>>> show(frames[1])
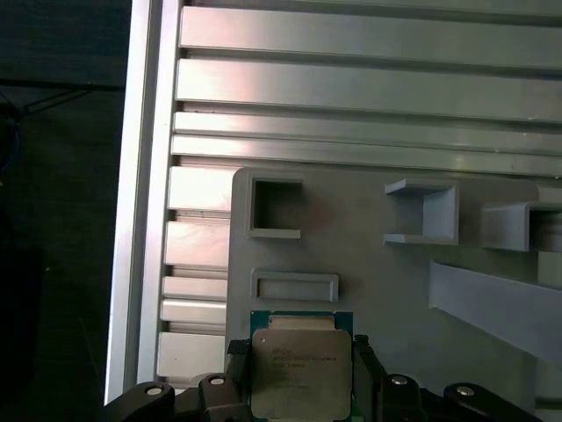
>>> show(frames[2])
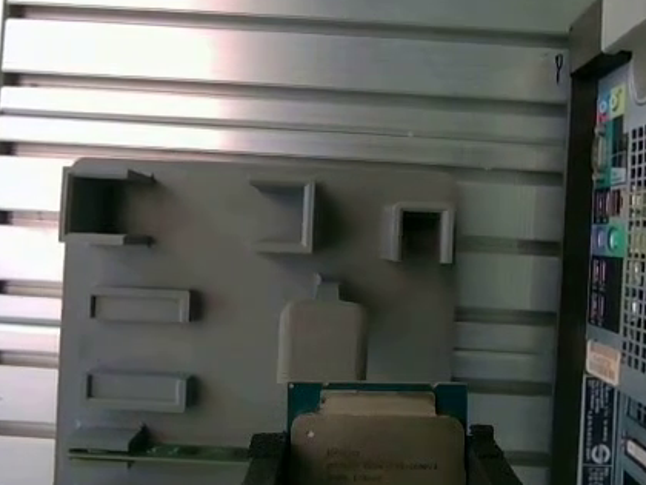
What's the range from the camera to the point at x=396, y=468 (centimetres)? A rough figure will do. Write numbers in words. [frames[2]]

Fifteen centimetres

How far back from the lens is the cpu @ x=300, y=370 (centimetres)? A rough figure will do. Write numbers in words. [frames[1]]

Fifteen centimetres

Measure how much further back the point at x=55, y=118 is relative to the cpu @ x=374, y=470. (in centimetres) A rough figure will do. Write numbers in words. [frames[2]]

Twenty centimetres

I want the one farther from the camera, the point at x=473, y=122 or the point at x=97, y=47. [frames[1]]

The point at x=97, y=47

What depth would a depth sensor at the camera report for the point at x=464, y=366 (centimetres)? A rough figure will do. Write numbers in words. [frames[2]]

Thirty-five centimetres

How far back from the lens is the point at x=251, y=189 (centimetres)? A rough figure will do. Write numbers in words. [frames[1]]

Twenty-one centimetres

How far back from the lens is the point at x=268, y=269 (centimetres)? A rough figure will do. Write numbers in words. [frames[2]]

Thirty-four centimetres

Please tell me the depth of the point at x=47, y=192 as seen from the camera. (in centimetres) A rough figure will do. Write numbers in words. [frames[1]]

One hundred twelve centimetres

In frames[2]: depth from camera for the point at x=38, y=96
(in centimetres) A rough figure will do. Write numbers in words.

Thirty-five centimetres

